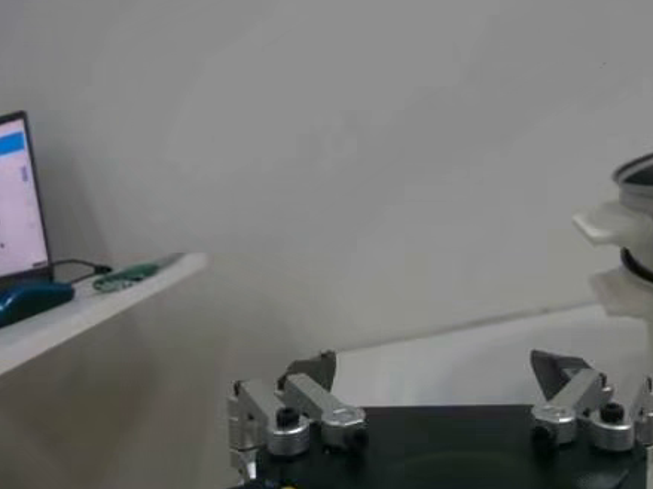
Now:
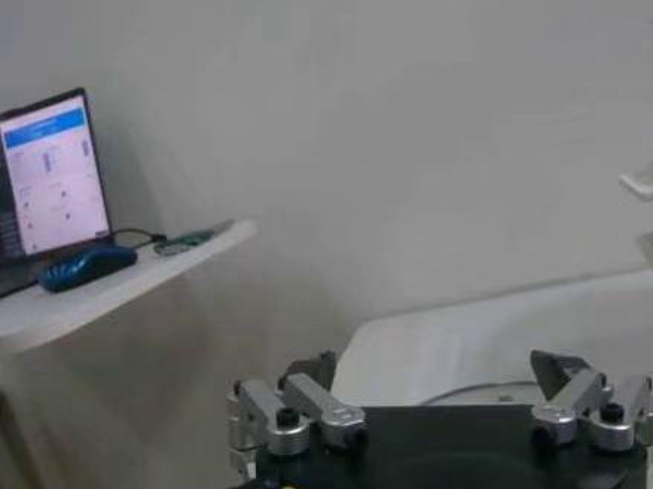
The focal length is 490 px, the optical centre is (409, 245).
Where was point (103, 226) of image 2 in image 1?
[41, 257]
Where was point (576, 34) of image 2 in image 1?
[531, 72]
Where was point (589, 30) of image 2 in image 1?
[544, 68]
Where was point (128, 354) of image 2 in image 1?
[67, 392]
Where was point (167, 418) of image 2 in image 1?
[109, 460]
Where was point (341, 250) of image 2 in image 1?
[297, 282]
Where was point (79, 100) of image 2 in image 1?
[19, 124]
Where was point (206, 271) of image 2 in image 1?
[154, 303]
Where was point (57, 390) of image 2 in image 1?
out of view
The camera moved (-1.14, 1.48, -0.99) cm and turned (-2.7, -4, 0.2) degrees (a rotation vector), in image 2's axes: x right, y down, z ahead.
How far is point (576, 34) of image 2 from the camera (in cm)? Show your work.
Match in image 1: (531, 72)
Lens distortion: small
With the camera's turn undone = (531, 72) rotated by (2.7, 4, -0.2) degrees = (570, 41)
Parallax in y = 41 - 34 = 7 px, too small to triangulate
Depth ≈ 63.3 cm
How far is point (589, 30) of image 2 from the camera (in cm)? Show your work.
Match in image 1: (544, 68)
Lens distortion: small
With the camera's turn undone = (544, 68) rotated by (2.7, 4, -0.2) degrees = (584, 37)
Parallax in y = 37 - 30 = 7 px, too small to triangulate
Depth ≈ 62.9 cm
